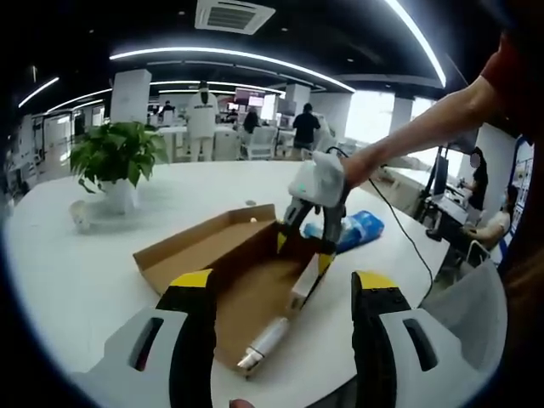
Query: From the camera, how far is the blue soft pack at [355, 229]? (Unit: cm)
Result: approx. 47.5 centimetres
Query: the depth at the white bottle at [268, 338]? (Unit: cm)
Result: approx. 20.5 centimetres
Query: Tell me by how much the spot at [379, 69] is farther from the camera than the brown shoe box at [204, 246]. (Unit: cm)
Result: approx. 291.1 centimetres
